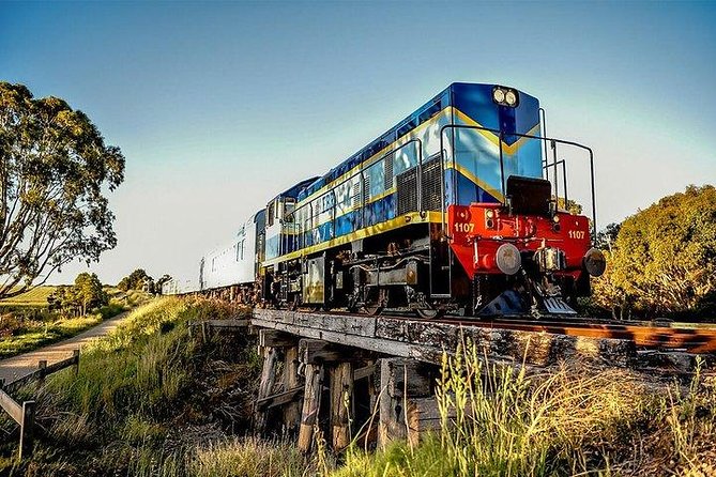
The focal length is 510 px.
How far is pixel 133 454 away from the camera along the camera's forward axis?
22.5 feet

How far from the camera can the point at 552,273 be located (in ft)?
19.2

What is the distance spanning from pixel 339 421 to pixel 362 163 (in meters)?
4.36

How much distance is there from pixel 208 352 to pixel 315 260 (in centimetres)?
565

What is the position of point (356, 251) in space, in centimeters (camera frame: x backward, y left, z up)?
(-788, 2, -21)

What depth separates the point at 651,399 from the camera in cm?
250

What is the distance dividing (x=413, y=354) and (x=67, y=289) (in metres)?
29.8

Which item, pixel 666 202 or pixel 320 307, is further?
pixel 666 202

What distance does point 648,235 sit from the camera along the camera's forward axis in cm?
1461

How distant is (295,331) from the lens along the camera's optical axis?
322 inches

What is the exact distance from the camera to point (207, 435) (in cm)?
934

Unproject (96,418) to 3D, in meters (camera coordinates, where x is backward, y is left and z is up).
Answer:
(-8.80, 4.54, -3.13)

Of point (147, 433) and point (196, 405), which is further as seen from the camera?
point (196, 405)

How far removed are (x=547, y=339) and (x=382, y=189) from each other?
5235 millimetres

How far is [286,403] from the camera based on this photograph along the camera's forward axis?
31.9 ft

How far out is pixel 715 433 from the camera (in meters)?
2.18

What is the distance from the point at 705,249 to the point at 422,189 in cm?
1051

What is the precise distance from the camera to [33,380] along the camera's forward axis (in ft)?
26.9

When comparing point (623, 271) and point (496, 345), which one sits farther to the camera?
point (623, 271)

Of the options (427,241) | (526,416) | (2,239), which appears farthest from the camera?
(2,239)

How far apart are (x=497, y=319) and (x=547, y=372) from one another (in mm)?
2716

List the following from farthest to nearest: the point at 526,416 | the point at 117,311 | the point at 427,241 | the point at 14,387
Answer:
the point at 117,311
the point at 14,387
the point at 427,241
the point at 526,416

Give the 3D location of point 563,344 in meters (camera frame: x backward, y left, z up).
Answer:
(-2.95, -1.20, -0.62)
